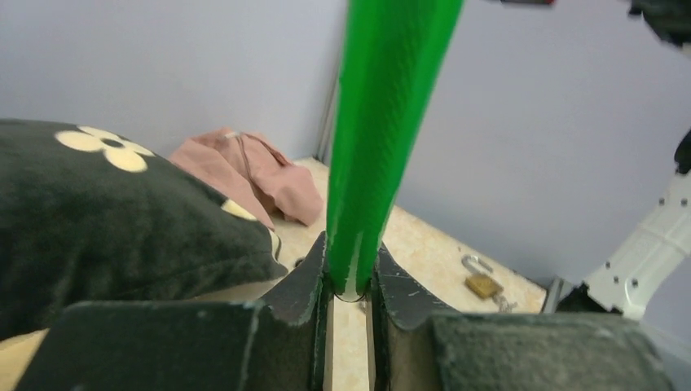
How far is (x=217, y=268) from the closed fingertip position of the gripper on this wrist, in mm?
311

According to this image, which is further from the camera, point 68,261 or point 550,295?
point 550,295

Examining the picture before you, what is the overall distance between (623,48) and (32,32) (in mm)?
963

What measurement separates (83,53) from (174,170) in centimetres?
29.9

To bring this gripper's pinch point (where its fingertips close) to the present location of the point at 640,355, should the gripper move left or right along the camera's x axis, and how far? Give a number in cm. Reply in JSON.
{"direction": "right", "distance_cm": 2.6}

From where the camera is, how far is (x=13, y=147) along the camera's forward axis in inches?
12.50

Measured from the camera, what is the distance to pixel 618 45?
0.647m

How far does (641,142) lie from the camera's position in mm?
657

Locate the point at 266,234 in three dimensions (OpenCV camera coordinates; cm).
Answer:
(-11.7, 5.3, 48.6)

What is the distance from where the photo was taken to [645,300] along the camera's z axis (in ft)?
1.440

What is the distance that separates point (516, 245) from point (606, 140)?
0.294 m

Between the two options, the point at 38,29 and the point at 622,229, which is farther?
the point at 622,229

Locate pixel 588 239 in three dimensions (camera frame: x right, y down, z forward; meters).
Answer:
(0.507, 0.095, 0.745)

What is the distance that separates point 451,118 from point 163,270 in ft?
2.356

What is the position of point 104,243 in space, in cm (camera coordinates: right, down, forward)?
(-22.8, 4.4, 32.2)

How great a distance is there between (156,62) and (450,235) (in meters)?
0.764

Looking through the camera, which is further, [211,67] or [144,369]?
[211,67]

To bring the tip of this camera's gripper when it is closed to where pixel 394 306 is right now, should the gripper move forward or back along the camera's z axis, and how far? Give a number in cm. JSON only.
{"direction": "back", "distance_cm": 7.5}

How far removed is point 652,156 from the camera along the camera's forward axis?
65.3cm

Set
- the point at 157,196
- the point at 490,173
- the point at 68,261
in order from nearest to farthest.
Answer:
the point at 68,261 → the point at 157,196 → the point at 490,173

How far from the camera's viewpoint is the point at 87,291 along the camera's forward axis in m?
0.309

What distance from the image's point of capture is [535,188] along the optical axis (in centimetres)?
78.4

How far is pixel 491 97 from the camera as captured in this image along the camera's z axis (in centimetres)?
79.7

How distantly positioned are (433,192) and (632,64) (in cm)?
48.1

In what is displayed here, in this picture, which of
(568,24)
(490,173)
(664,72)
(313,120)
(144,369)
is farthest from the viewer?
(313,120)

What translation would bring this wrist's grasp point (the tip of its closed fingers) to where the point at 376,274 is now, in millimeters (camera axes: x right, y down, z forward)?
(7, 3, -51)

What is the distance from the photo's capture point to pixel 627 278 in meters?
0.441
